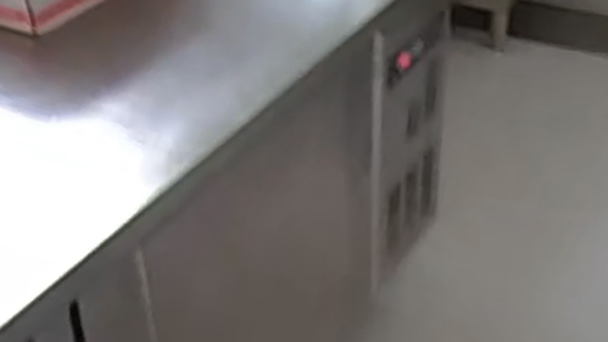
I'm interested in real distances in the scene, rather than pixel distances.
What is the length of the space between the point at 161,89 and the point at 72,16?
240 millimetres

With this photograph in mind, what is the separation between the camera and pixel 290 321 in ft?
4.953

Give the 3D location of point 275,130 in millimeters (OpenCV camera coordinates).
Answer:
(-39, -55, 1289)

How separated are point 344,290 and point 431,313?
0.770 ft

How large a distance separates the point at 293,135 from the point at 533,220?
0.810m

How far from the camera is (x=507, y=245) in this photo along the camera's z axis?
6.322 ft

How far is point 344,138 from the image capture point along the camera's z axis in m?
1.510

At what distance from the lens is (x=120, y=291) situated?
107.3 cm

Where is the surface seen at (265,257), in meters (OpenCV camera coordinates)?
(-0.057, 0.125, 1.370)

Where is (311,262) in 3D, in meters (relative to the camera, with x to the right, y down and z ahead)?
(0.011, 0.146, 1.526)

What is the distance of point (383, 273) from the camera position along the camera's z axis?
5.959 feet

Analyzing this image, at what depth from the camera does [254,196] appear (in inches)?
50.63

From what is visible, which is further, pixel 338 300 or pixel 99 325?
pixel 338 300

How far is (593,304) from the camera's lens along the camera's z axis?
6.201 feet

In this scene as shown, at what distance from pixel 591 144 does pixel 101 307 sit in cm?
147.3

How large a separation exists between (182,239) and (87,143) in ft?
0.571

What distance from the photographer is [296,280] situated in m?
1.487

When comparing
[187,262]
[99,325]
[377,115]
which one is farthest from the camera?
[377,115]

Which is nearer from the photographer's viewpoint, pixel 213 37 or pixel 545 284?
pixel 213 37

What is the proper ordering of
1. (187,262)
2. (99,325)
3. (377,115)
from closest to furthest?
(99,325)
(187,262)
(377,115)

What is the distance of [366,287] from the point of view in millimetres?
1757

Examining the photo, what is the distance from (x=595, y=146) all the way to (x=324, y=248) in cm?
91.8
